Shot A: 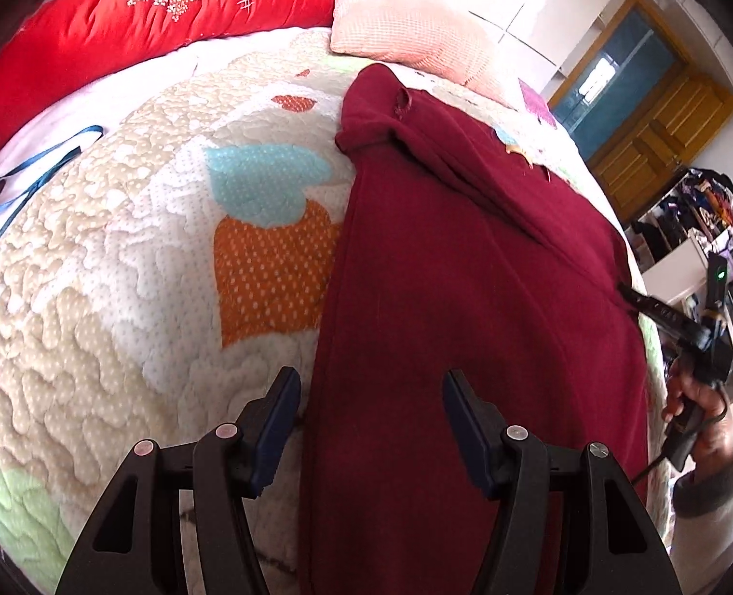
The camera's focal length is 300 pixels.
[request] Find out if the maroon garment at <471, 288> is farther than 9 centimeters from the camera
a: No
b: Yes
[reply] b
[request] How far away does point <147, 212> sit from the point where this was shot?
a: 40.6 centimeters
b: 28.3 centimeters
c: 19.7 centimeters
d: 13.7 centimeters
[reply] d
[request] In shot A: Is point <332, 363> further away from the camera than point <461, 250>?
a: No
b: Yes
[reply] a
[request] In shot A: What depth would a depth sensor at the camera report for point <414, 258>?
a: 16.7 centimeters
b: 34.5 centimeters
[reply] a
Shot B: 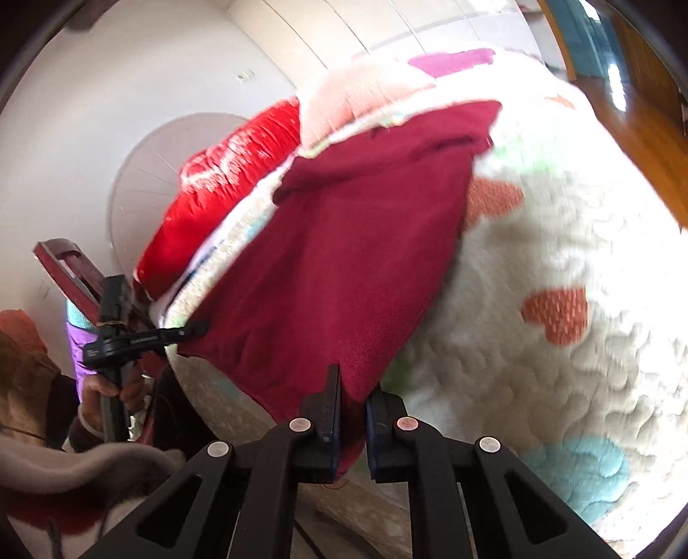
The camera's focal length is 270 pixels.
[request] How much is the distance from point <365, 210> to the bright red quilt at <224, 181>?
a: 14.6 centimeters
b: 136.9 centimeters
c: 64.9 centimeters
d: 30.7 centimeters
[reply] c
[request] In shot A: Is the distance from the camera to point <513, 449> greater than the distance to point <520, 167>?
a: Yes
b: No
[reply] b
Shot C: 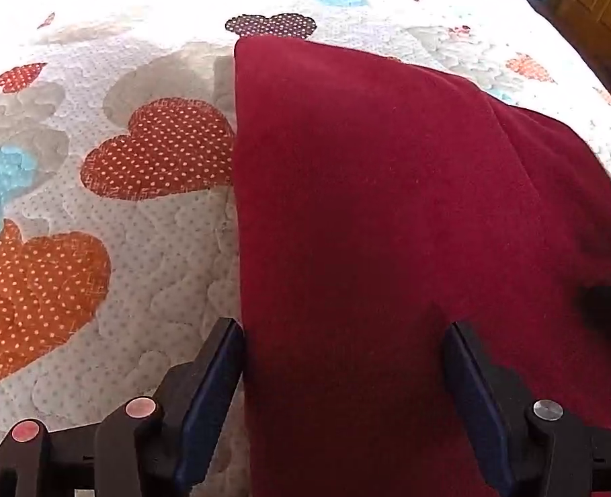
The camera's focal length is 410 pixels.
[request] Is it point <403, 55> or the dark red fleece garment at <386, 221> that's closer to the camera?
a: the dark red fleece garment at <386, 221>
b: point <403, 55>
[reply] a
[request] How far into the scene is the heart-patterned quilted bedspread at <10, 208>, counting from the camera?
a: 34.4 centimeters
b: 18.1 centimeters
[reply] b
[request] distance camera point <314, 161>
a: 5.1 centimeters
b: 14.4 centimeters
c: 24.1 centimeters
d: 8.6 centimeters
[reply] b
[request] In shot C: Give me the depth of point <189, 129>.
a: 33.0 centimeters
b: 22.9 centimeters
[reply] b
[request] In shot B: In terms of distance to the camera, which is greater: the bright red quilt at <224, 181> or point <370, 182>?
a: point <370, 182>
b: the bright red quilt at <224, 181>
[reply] b
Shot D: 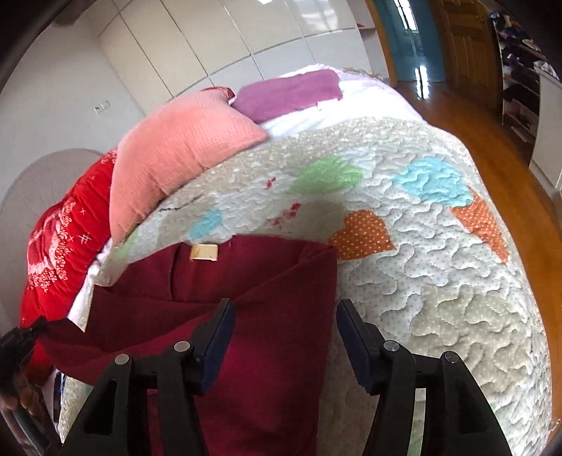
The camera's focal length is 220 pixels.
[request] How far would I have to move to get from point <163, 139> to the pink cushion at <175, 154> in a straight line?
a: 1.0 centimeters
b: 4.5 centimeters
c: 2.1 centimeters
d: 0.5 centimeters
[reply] b
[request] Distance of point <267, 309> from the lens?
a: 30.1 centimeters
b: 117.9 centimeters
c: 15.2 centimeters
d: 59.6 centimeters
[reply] c
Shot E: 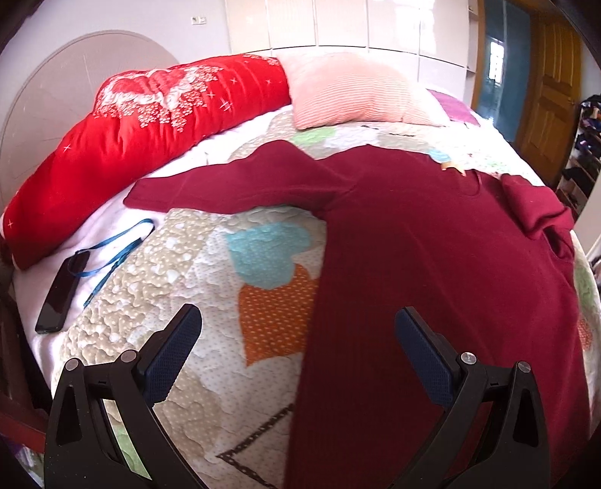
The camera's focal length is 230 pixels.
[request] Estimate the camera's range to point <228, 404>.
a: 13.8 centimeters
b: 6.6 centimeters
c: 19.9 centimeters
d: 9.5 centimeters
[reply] a
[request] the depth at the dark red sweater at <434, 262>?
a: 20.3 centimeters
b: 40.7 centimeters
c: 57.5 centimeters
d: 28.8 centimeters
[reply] a
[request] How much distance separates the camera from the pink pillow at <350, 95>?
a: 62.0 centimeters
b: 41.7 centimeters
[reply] b
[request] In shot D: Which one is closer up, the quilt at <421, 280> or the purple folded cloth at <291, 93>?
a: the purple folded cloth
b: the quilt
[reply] b
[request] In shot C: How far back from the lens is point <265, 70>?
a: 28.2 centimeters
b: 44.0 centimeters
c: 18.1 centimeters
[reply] c
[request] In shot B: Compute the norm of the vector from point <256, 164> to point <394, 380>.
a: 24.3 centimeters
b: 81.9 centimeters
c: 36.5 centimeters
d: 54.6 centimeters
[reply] b
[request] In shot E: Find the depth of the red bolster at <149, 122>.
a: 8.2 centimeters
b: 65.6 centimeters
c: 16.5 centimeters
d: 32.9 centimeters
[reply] d
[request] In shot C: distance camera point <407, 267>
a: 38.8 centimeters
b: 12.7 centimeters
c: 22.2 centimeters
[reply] b
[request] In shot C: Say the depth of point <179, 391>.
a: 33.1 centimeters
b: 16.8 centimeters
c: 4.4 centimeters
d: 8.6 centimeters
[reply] d
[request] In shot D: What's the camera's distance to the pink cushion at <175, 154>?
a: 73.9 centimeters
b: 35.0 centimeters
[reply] b
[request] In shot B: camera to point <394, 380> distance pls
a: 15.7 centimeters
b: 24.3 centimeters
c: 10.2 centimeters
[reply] a
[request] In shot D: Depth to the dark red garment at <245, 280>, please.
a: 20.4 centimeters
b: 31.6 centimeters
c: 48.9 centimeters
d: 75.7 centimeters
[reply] a
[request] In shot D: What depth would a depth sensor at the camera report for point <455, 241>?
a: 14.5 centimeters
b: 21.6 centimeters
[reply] a
